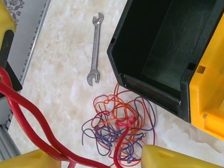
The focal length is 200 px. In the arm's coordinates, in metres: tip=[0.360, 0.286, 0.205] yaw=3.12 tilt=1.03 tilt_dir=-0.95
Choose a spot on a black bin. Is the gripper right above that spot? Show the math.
Black bin: pixel (171, 31)
Where the gripper would land: (101, 155)
Offset right in the picture ≈ -0.037 m (measured in the arm's xy plane; from this camera angle, the point appears right of the landing spot)
Offset up in the picture ≈ 0.159 m
Picture right, in the arm's axes = (cos(yaw), sin(yaw)) = (cos(3.12), sin(3.12)) = (-1.000, 0.022)
Picture up, in the arm's axes = (-sin(yaw), cos(yaw)) = (-0.022, -1.000)
Move = offset right * picture right + offset up * picture up = -0.037 * (-1.000, 0.022) + 0.159 * (-0.022, -1.000) = (0.034, -0.160) m
Target = tip + move = (0.360, 0.286) + (0.034, -0.160) = (0.394, 0.126) m
Length of the move = sqrt(0.034^2 + (-0.160)^2) = 0.164 m
Lined up (within 0.02 m)? 0.164 >= 0.02, so no
